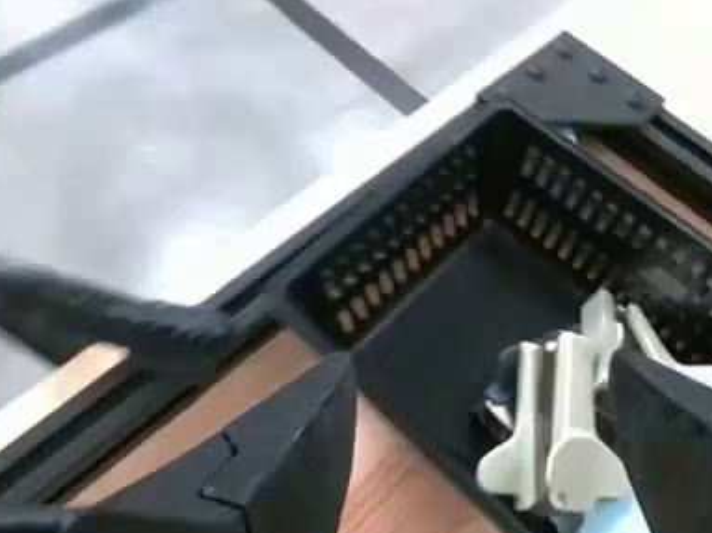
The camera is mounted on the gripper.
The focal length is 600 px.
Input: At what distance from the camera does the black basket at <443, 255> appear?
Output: about 24 centimeters
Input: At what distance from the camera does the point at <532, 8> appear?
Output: about 153 centimeters
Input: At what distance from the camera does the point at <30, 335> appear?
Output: about 23 centimeters
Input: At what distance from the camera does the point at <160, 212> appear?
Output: about 129 centimeters
